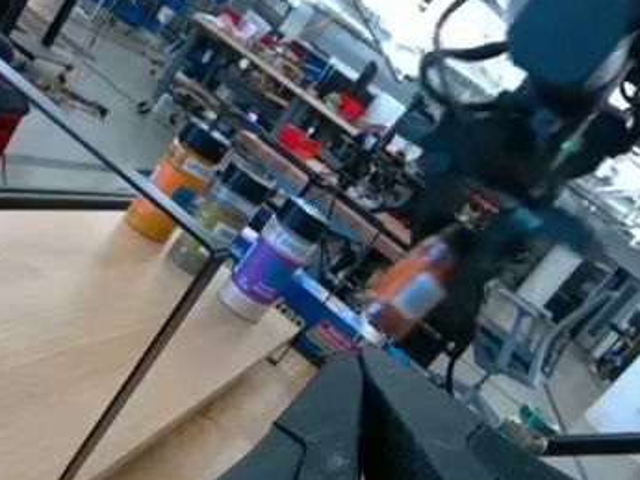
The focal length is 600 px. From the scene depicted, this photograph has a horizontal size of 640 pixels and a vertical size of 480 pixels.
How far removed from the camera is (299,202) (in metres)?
0.52

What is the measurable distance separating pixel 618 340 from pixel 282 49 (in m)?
2.68

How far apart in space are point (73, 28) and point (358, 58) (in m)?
1.93

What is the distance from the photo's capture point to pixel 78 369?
0.31 metres

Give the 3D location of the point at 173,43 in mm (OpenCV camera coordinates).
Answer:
(-981, -1307, 4025)

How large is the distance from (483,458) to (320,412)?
0.070 ft

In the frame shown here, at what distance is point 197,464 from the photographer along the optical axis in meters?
0.38

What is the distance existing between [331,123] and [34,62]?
1.80 m

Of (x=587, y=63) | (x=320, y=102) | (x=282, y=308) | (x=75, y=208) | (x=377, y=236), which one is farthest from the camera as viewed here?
(x=320, y=102)

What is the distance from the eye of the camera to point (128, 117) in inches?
151.57

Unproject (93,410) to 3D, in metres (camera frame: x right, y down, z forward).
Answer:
(-0.113, 0.085, 0.291)

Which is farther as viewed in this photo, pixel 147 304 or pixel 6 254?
pixel 147 304

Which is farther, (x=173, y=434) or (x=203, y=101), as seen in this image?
(x=203, y=101)

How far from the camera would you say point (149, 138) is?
3775 millimetres

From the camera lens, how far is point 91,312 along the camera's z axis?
36.7 centimetres

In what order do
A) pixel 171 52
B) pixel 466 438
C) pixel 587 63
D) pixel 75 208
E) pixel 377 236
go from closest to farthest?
pixel 466 438 < pixel 587 63 < pixel 75 208 < pixel 377 236 < pixel 171 52

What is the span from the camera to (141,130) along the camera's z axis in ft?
12.50

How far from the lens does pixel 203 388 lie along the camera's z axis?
1.249 ft

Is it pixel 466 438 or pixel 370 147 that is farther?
pixel 370 147

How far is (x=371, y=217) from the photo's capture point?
2105 millimetres

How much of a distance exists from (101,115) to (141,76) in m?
0.53

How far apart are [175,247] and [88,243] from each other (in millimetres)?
101

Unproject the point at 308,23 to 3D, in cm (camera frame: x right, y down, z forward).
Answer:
(-7.6, -136.1, 384.2)
